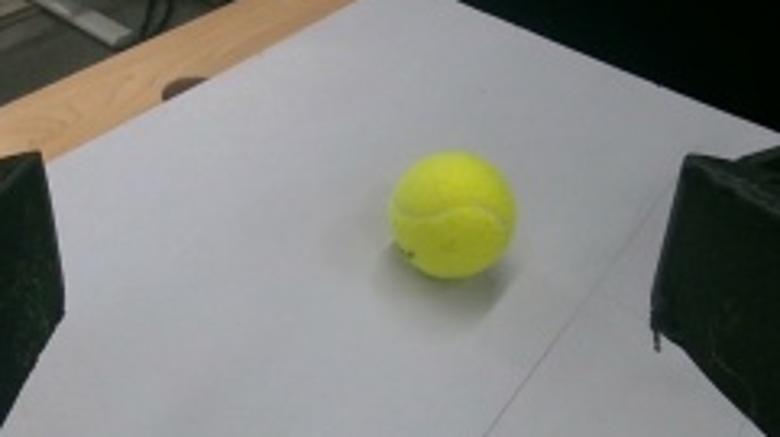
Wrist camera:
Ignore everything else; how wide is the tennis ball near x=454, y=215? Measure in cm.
6.4 cm.
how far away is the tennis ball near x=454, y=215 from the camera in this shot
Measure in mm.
348 mm.
